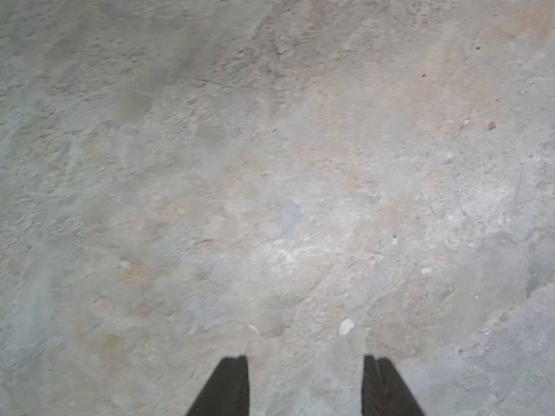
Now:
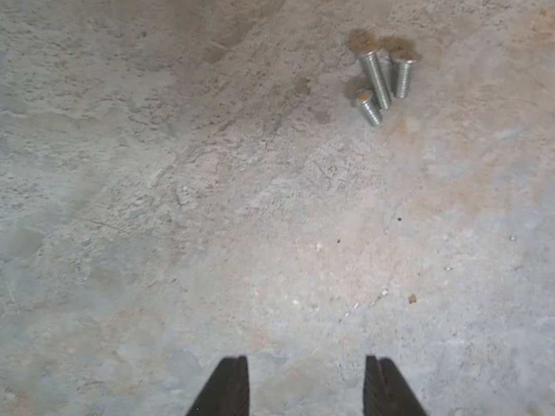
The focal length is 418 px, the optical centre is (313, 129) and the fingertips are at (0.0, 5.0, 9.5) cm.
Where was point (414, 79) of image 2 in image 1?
out of view
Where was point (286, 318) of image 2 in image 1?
[379, 156]
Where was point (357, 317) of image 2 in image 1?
[442, 149]
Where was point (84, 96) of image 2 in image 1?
out of view
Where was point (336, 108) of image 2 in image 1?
out of view
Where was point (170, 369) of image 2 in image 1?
[273, 220]
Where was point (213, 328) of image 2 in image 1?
[312, 173]
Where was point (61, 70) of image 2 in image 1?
out of view
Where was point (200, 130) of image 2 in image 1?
out of view
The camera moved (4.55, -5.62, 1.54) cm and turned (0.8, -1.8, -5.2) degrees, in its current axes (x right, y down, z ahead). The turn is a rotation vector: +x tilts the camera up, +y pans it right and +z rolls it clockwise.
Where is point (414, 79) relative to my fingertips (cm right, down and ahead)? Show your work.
In image 1: out of view, so can't triangulate
Estimated depth ≈ 15.1 cm
Right of the camera = (x - centre x) × depth / focal length = (414 - 313) × 15.1 / 418 = 3.6 cm
Down from the camera = (y - centre y) × depth / focal length = (79 - 129) × 15.1 / 418 = -1.8 cm
From the fingertips = (right, down, depth) - fingertips = (3.6, -1.8, 15.1) - (0.0, 5.0, 9.5) = (3.6, -6.8, 5.6) cm
Between the fingers? no
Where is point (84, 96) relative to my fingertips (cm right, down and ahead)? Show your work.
In image 1: out of view, so can't triangulate
Estimated depth ≈ 15.6 cm
Right of the camera = (x - centre x) × depth / focal length = (84 - 313) × 15.6 / 418 = -8.5 cm
Down from the camera = (y - centre y) × depth / focal length = (96 - 129) × 15.6 / 418 = -1.2 cm
From the fingertips = (right, down, depth) - fingertips = (-8.5, -1.2, 15.6) - (0.0, 5.0, 9.5) = (-8.5, -6.2, 6.1) cm
Between the fingers? no
